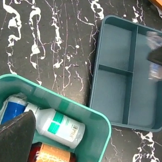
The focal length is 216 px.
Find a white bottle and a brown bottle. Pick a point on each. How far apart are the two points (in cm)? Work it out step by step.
White bottle: at (60, 128), depth ≈ 33.5 cm
Brown bottle: at (51, 160), depth ≈ 32.3 cm
Gap across the image ≈ 4.7 cm
Depth gap = 33.5 − 32.3 = 1.2 cm
Total distance = √(gap across the image² + depth gap²) = √(4.7² + 1.2²) = 4.9 cm
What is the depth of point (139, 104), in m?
0.44
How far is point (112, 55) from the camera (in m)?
0.44
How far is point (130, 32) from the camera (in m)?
0.47
